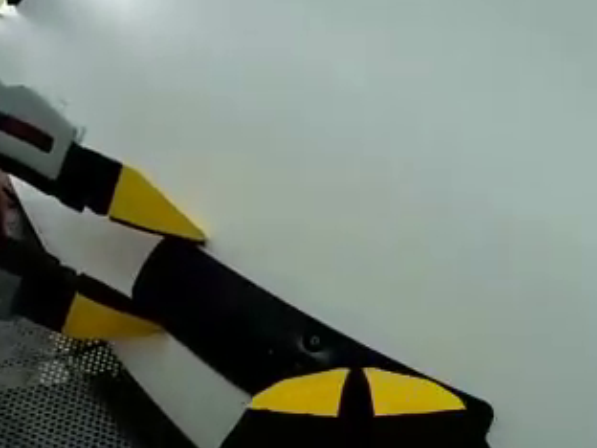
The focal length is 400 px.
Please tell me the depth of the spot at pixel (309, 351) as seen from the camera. 14.4 centimeters
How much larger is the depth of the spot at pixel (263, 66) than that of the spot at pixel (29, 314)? 5.8 centimeters
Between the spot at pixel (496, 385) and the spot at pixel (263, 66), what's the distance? 17.8 centimeters
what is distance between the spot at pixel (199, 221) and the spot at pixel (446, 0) 15.7 centimeters
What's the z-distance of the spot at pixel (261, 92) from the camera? 19.0 centimeters
